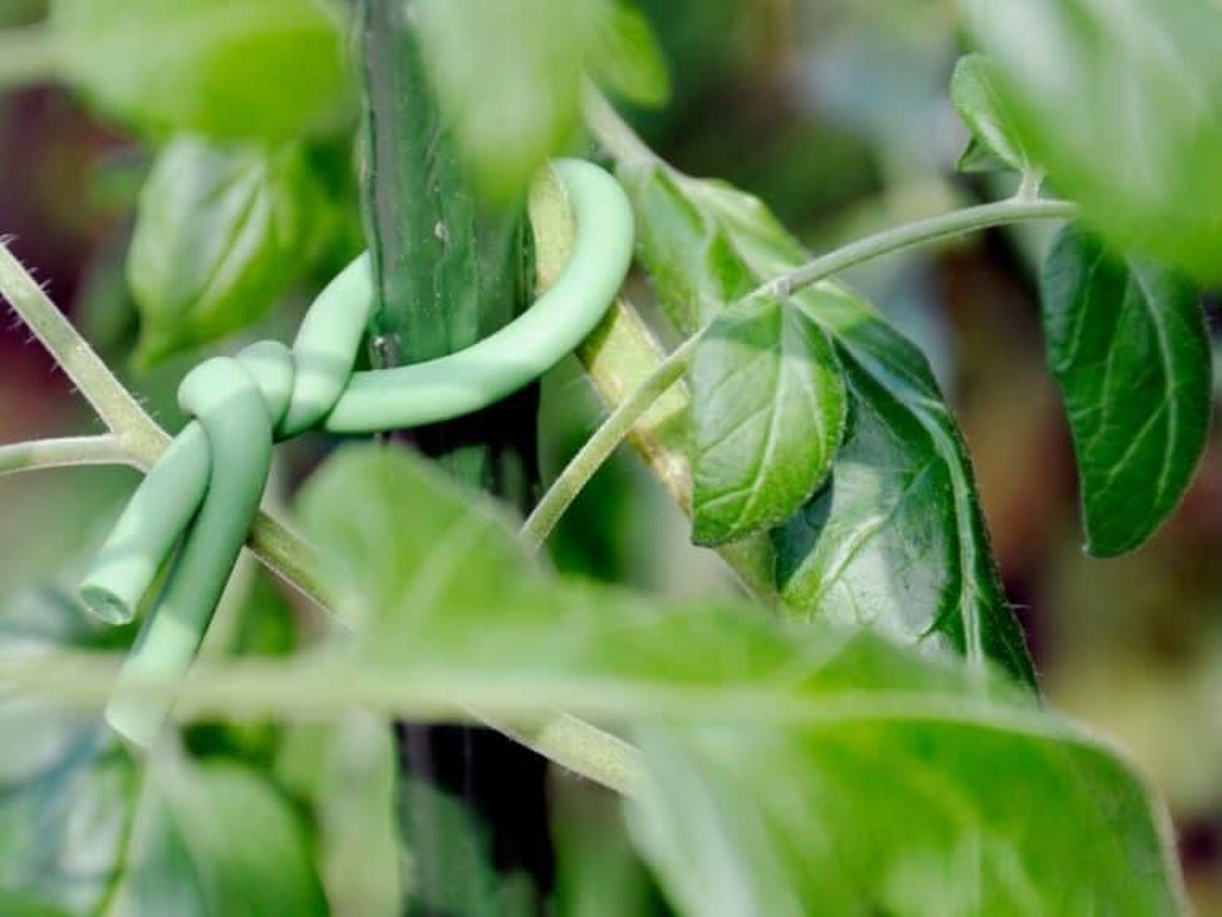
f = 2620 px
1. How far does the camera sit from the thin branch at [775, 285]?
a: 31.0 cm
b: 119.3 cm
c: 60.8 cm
a
